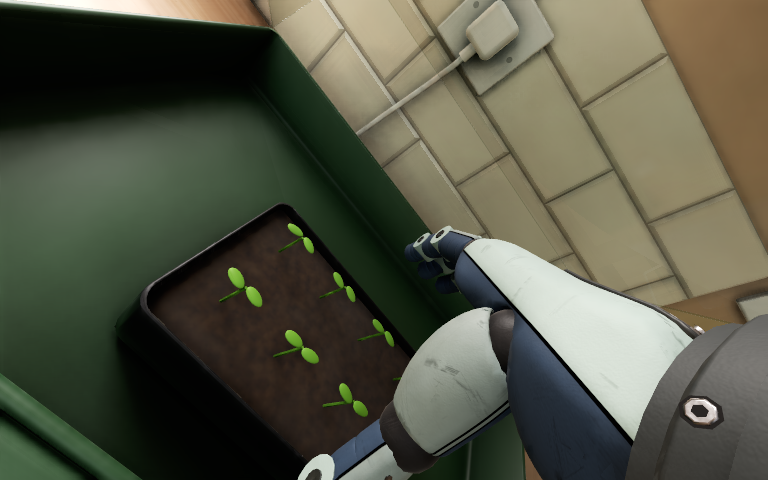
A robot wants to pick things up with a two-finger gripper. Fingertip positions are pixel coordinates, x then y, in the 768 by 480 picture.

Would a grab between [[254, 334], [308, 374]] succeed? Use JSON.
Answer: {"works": true}

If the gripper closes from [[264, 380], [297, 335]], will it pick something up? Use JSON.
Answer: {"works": true}

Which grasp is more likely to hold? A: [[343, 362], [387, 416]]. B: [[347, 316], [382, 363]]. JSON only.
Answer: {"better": "B", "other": "misses"}

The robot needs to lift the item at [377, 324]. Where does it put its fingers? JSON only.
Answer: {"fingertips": [[344, 315], [385, 364]]}

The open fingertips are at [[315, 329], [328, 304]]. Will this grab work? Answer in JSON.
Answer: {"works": false, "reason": "finger_hits_object"}

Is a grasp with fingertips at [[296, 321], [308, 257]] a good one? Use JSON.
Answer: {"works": false, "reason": "slips"}

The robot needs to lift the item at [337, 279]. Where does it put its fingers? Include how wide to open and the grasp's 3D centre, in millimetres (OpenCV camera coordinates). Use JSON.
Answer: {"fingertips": [[323, 329], [328, 266]], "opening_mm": 46, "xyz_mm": [-38, 36, 205]}

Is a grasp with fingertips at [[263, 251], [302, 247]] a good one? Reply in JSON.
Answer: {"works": true}

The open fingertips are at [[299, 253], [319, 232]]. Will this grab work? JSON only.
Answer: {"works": false, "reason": "finger_hits_object"}

